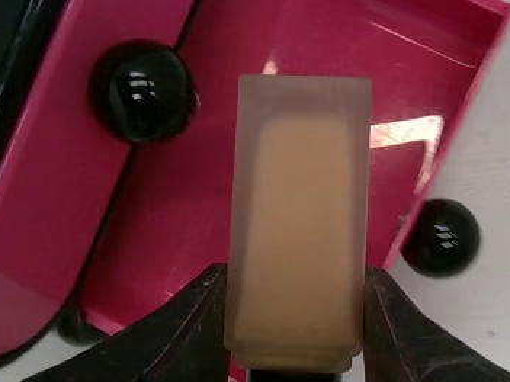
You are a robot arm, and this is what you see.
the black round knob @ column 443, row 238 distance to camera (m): 0.204
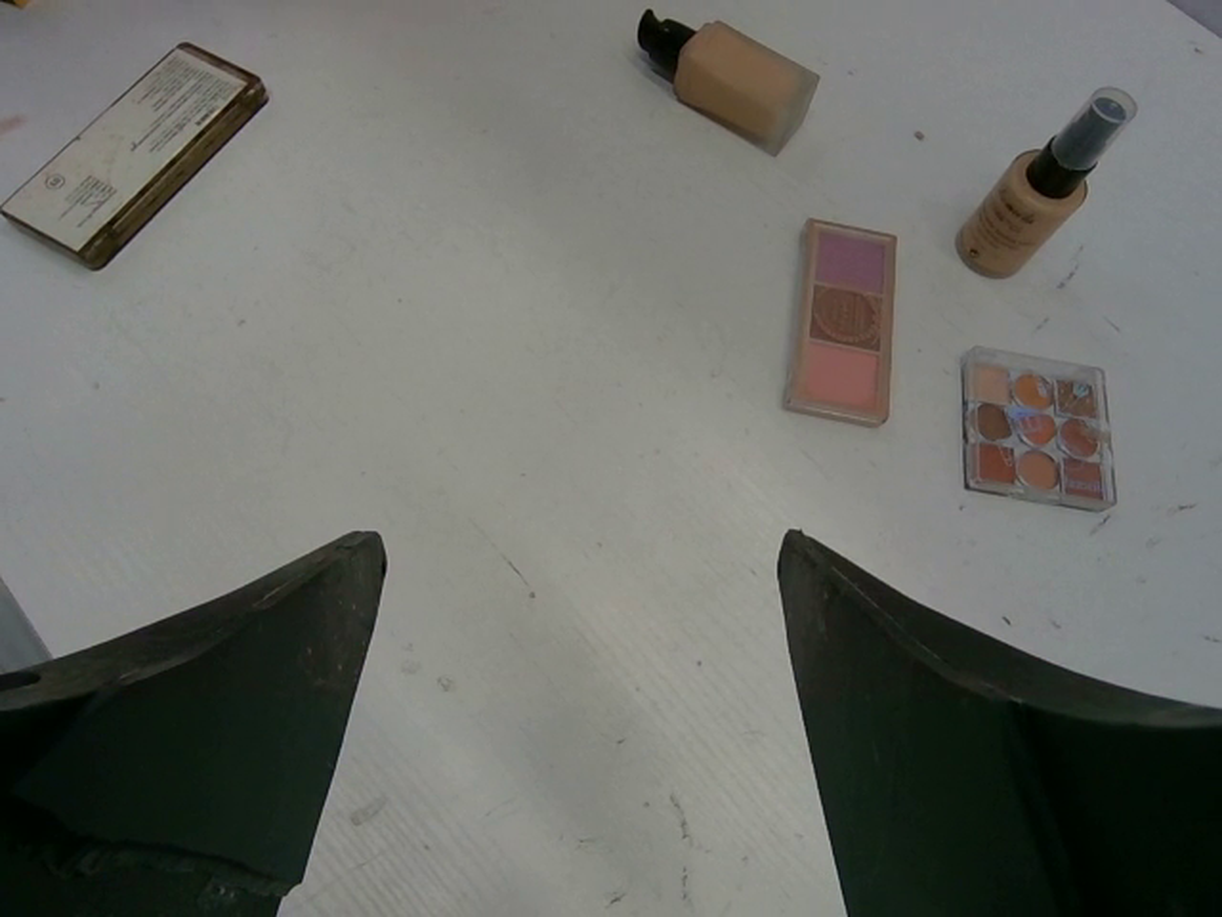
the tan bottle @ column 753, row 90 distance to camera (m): 0.379
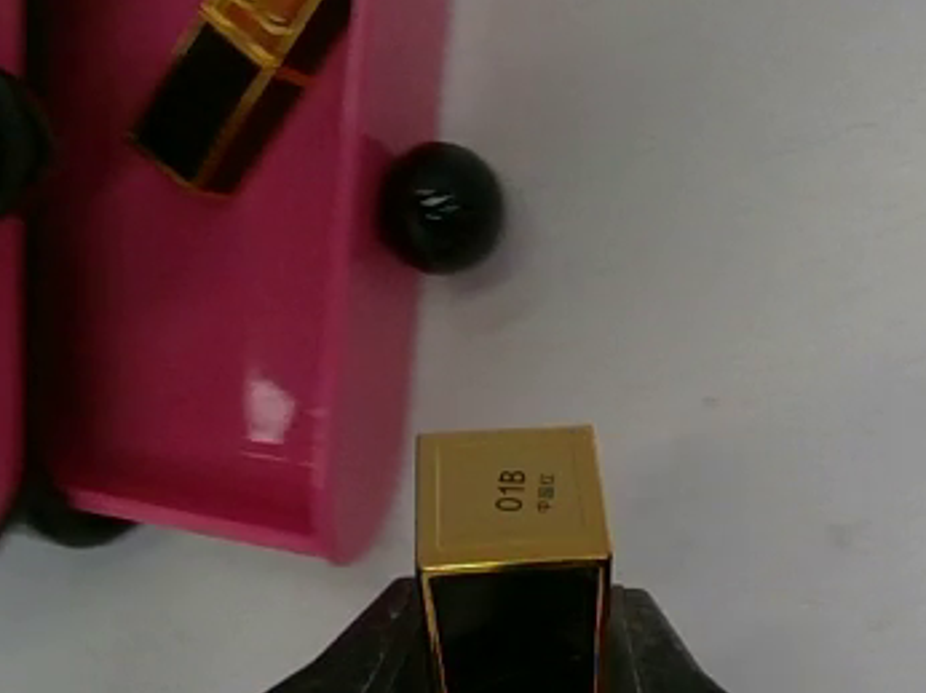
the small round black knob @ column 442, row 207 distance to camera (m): 0.239
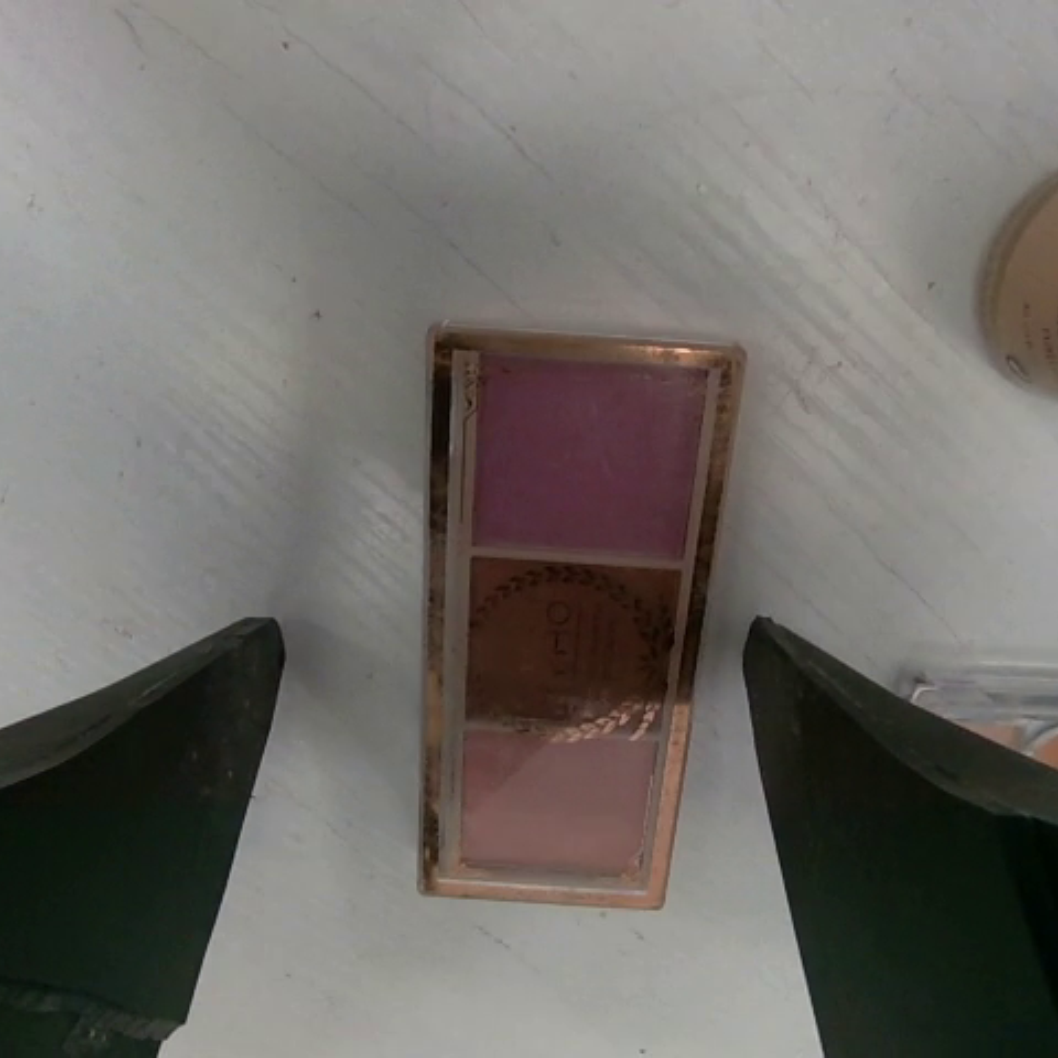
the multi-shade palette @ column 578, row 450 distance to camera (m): 0.133
